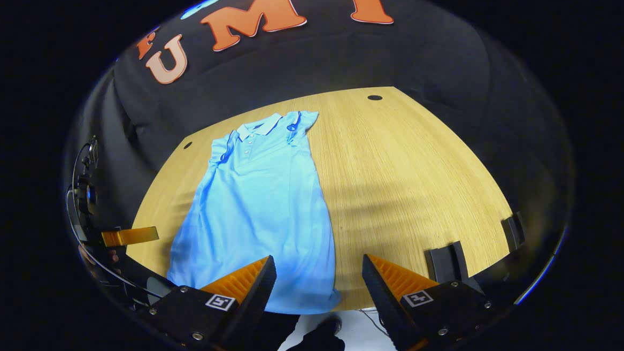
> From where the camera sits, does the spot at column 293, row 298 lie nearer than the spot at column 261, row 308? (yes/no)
No.
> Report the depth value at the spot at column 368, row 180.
It's about 275 mm away.
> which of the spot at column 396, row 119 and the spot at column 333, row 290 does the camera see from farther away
It's the spot at column 396, row 119.
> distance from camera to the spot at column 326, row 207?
Maybe 256 mm.
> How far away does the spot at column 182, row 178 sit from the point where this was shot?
Maybe 432 mm.
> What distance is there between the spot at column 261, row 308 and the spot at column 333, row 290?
Approximately 119 mm.
